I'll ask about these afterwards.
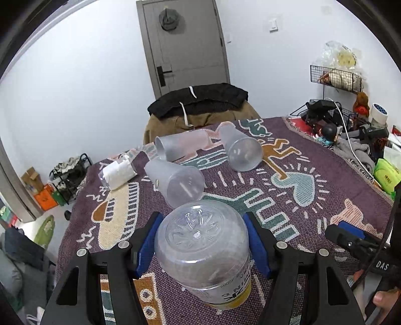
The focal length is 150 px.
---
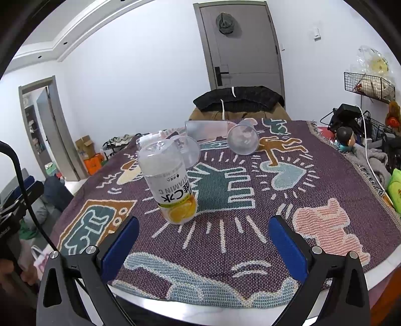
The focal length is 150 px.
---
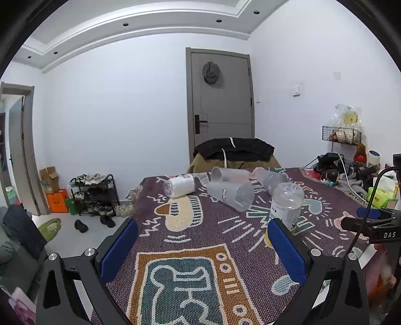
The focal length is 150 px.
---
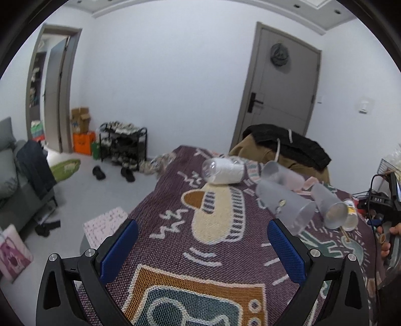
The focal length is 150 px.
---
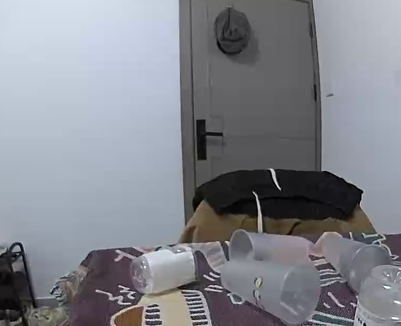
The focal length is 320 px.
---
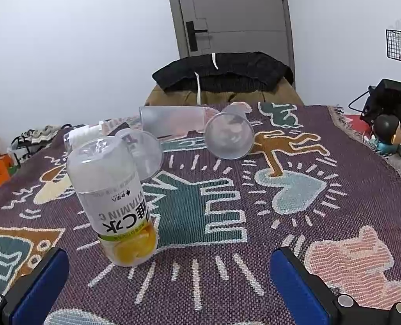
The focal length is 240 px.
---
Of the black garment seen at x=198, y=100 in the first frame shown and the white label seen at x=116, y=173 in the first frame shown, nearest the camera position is the white label.
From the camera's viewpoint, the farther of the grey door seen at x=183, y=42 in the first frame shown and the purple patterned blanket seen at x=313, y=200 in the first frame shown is the grey door.
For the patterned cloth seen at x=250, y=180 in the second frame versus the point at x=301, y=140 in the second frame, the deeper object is the point at x=301, y=140 in the second frame.
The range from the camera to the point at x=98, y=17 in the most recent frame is 150.1 cm.
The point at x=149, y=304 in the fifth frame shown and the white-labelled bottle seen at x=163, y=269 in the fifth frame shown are 6.2 cm apart.
